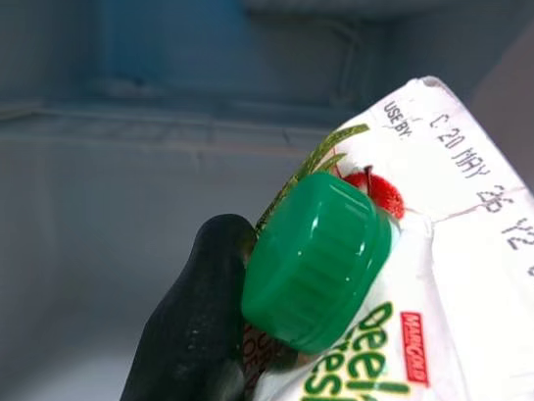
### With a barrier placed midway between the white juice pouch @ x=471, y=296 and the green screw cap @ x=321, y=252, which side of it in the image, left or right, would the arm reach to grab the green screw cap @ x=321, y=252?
Left.

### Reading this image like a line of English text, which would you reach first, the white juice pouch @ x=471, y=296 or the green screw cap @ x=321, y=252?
The green screw cap.

